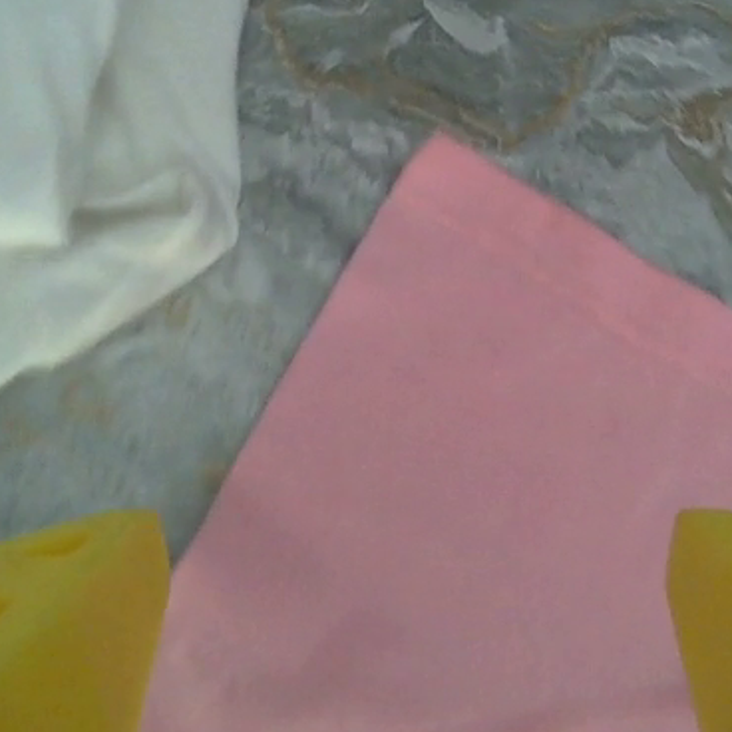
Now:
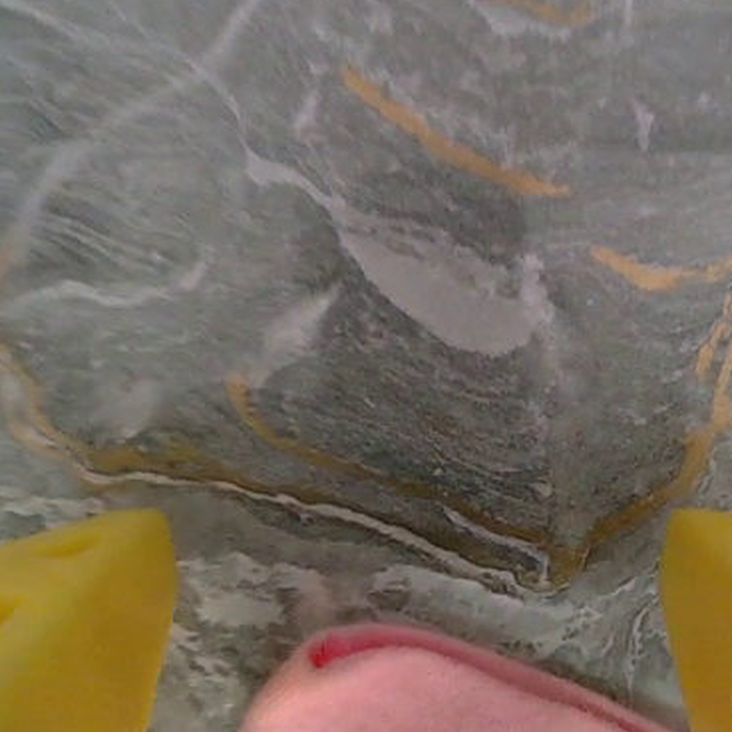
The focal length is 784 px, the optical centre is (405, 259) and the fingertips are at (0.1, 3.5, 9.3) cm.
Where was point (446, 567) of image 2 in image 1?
[458, 136]
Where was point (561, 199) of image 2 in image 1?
out of view
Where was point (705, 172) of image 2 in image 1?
out of view
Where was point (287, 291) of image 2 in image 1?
[401, 19]
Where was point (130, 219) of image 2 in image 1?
out of view
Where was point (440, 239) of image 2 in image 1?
[464, 7]
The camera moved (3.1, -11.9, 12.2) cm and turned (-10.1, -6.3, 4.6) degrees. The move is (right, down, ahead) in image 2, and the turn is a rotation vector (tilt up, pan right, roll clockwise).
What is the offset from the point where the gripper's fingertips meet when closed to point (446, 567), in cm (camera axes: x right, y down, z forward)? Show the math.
Same point in image 1: (458, 136)
Lens distortion: small
With the camera's turn undone = (458, 136) rotated by (10.1, 6.3, -4.6) degrees = (534, -22)
Parallax in y = -22 - 567 = -589 px
Pixels from centre = -22 - 259 = -281 px
Depth = (focal length · move down - pixels from centre · move ahead) / parallax = (784 · (-11.9) - (-281) · 12.2) / (-589) = (-9329.6 - (-3428.2)) / (-589) = -5901.4 / (-589) = 10.0 cm
Right of the camera = (x - centre x) · depth / focal length = (446 - 405) · 10.0 / 784 = 0.5 cm
Down from the camera = (y - centre y) · depth / focal length = (567 - 259) · 10.0 / 784 = 3.9 cm
From the fingertips = (right, down, depth) - fingertips = (0.5, 3.9, 10.0) - (0.1, 3.5, 9.3) = (0.4, 0.4, 0.7) cm
Between the fingers? yes
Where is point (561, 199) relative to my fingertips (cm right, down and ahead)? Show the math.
Same point in image 1: out of view, so can't triangulate
Estimated depth ≈ 9.9 cm
Right of the camera = (x - centre x) · depth / focal length = (561 - 405) · 9.9 / 784 = 2.0 cm
Down from the camera = (y - centre y) · depth / focal length = (199 - 259) · 9.9 / 784 = -0.8 cm
From the fingertips = (right, down, depth) - fingertips = (2.0, -0.8, 9.9) - (0.1, 3.5, 9.3) = (1.9, -4.3, 0.6) cm
Between the fingers? no
